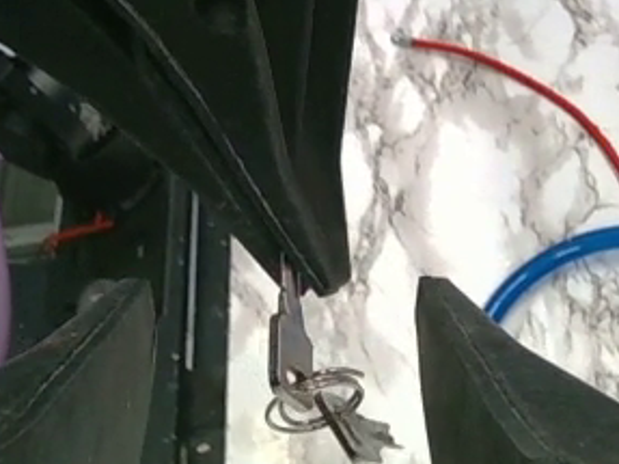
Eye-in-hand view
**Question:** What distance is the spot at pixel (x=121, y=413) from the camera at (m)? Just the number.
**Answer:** 0.119

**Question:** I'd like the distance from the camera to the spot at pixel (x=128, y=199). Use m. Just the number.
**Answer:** 0.526

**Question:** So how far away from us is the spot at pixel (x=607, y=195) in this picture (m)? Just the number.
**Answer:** 0.469

